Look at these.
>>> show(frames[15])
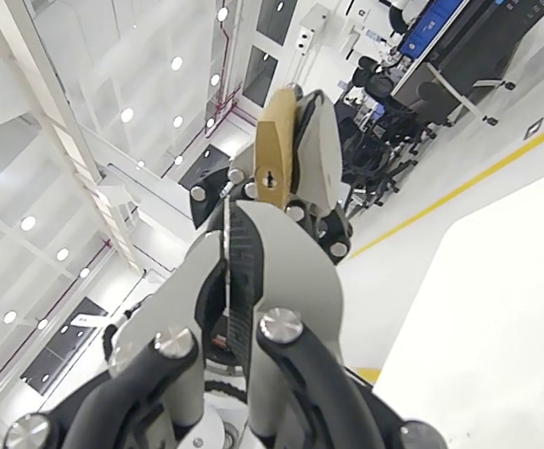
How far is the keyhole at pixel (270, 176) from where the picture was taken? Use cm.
21.3 cm
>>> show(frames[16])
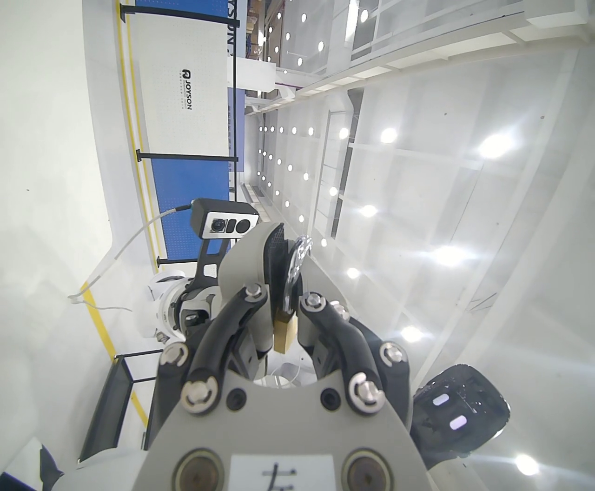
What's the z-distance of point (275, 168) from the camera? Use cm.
1226.6 cm
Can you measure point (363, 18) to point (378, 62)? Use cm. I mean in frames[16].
283.1 cm
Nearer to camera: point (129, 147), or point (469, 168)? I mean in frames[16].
point (129, 147)
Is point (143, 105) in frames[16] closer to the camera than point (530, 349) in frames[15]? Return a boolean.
false
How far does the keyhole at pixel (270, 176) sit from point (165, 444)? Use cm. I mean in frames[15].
14.3 cm
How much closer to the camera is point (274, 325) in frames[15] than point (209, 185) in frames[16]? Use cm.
312.7 cm
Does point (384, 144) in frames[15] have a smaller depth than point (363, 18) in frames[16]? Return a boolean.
true
